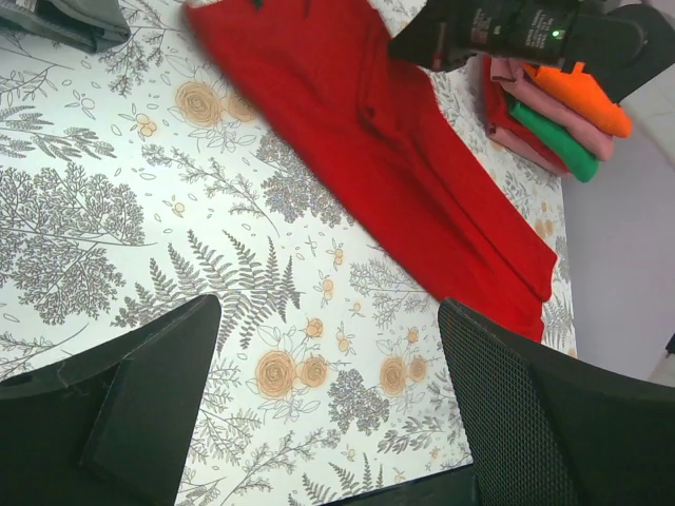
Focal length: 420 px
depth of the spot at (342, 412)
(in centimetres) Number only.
39.2

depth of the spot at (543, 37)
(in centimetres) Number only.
36.7

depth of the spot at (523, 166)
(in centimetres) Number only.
71.3

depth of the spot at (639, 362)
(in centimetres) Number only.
72.6

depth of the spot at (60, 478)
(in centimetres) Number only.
6.6

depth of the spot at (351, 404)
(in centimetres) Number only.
40.1

